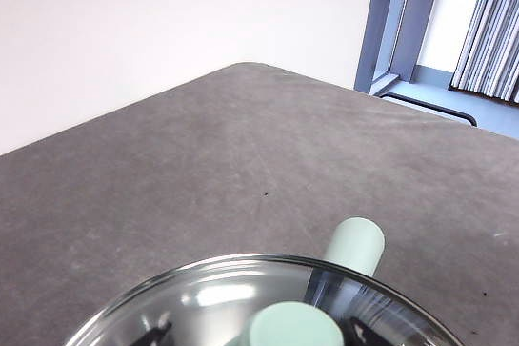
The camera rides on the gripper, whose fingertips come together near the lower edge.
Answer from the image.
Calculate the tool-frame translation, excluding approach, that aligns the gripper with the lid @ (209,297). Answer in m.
0.023 m left, 0.021 m down
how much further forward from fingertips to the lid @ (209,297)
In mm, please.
57 mm
